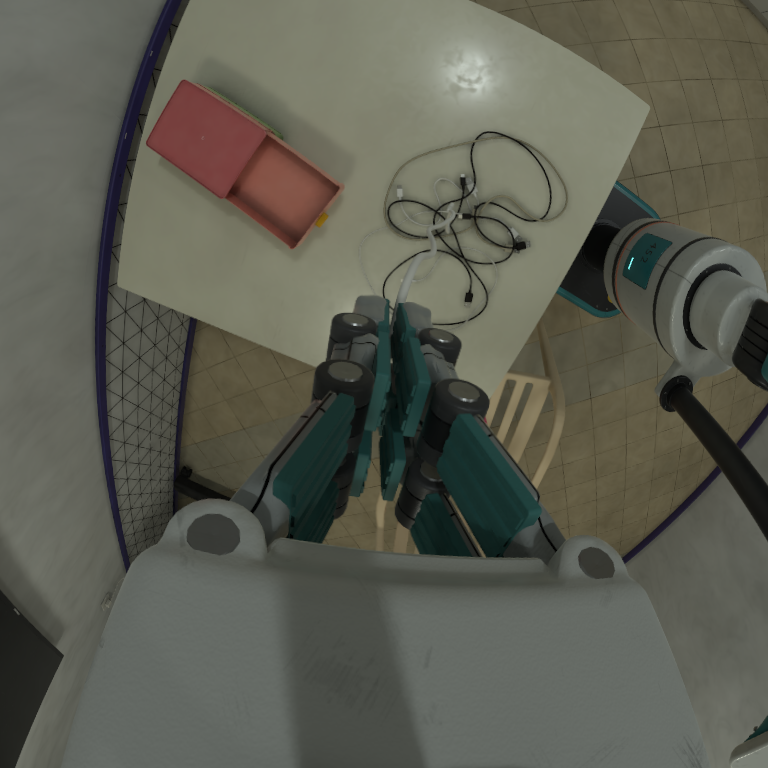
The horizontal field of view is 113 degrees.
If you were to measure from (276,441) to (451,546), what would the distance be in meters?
1.962

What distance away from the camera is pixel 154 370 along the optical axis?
1403 mm

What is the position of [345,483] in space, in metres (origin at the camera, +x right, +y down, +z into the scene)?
(-0.011, 0.028, 0.106)

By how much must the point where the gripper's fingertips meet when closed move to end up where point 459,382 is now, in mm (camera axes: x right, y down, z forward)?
(20, 4, -48)

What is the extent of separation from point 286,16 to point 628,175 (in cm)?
131.6

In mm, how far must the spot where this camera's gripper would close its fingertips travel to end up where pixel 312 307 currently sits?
688

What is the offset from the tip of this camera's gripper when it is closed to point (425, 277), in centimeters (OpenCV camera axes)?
(8.2, -20.6, 59.7)

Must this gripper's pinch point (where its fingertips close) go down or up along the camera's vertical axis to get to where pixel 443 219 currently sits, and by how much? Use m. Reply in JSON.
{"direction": "up", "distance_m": 0.307}

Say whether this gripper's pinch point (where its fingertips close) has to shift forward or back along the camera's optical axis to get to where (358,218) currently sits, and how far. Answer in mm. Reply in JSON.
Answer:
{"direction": "forward", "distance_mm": 551}

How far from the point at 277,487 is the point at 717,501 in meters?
2.765

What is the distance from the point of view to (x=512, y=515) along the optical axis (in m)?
0.070

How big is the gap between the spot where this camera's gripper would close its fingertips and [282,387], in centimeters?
169.6

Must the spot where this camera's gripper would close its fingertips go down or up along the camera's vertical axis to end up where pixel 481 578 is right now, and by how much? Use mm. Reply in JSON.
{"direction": "down", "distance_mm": 34}

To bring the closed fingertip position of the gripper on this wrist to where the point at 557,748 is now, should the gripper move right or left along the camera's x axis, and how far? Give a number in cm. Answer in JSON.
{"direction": "right", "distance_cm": 2.0}

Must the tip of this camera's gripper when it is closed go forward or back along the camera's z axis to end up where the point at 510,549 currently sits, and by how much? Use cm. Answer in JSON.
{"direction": "back", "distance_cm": 7.8}

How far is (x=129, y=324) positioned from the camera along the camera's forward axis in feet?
3.537

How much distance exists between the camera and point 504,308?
0.766 metres

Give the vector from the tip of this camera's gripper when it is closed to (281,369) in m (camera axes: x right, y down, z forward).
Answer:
(-0.465, -0.061, 1.579)

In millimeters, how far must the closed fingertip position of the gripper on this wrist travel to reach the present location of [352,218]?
638

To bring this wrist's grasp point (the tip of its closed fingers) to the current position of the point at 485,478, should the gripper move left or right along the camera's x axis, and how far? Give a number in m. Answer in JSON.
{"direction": "right", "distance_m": 0.022}
